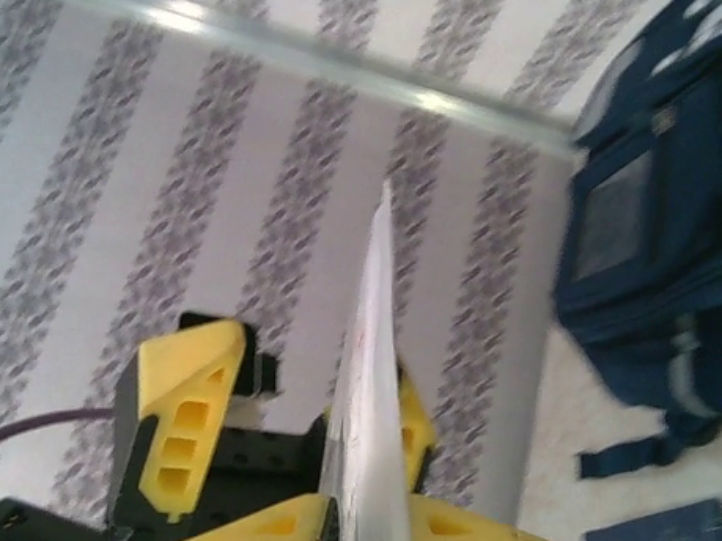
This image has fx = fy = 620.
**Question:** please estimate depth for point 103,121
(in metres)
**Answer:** 0.79 metres.

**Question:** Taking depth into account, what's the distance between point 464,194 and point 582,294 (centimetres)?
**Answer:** 44 centimetres.

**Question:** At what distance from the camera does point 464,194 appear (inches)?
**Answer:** 34 inches.

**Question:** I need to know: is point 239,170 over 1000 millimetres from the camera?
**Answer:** No.

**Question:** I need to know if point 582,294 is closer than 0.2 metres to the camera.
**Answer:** No.

